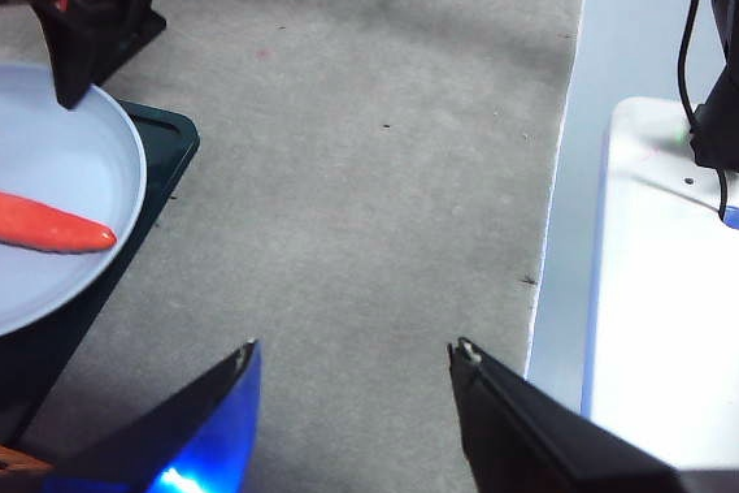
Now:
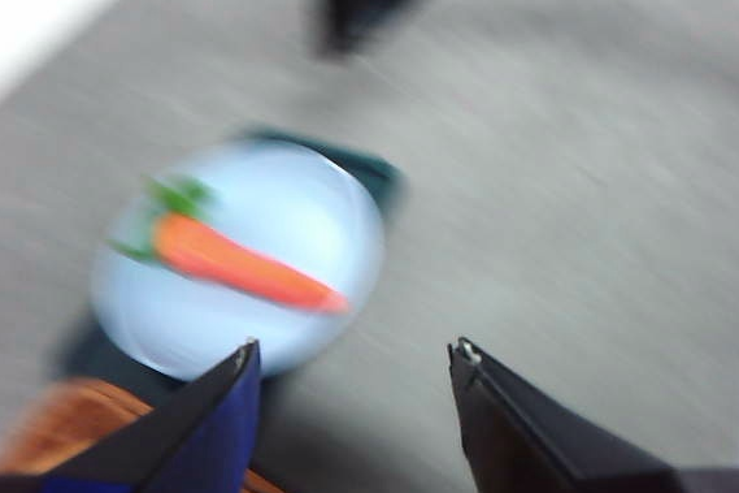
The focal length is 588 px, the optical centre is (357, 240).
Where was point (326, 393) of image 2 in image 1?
[116, 359]
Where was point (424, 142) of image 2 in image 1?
[209, 87]
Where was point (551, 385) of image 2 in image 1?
[347, 317]
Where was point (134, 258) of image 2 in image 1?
out of view
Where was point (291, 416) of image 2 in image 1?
[76, 390]
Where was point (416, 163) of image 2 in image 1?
[202, 109]
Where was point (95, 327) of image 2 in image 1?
out of view
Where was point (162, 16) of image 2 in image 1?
out of view
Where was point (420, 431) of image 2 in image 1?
hidden
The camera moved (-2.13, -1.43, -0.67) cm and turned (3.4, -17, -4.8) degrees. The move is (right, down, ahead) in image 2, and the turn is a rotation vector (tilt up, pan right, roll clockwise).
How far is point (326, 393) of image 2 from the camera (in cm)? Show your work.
Match in image 1: (116, 359)
Lens distortion: small
Without the rotation = (116, 359) rotated by (-3.4, 17, 4.8) degrees = (291, 373)
Disparity in x = 291 - 326 = -35 px
Pixels from centre = 291 - 357 = -66 px
Depth = (focal length * move right - pixels from centre * move ahead) / disparity = (588 * (-2.13) - (-66) * (-0.67)) / (-35) = (-1252.44 - 44.22) / (-35) = -1296.66 / (-35) = 37.0 cm
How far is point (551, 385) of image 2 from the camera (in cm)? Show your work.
Match in image 1: (347, 317)
Lens distortion: small
Without the rotation = (347, 317) rotated by (-3.4, 17, 4.8) degrees = (518, 363)
Disparity in x = 518 - 551 = -33 px
Pixels from centre = 518 - 357 = 161 px
Depth = (focal length * move right - pixels from centre * move ahead) / disparity = (588 * (-2.13) - 161 * (-0.67)) / (-33) = (-1252.44 - (-107.87)) / (-33) = -1144.57 / (-33) = 34.7 cm
